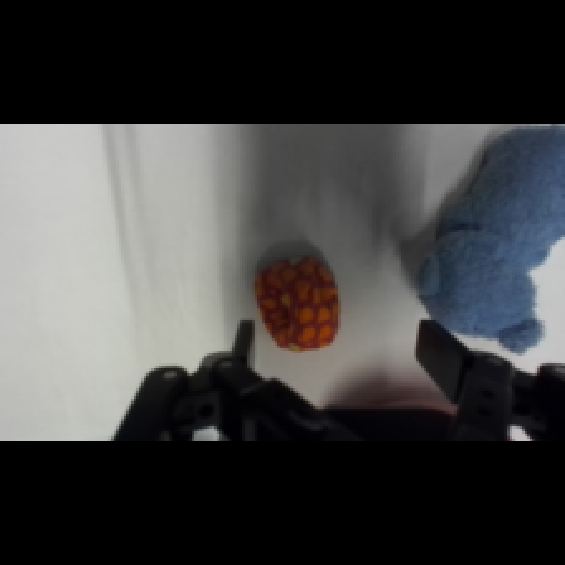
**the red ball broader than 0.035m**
Yes

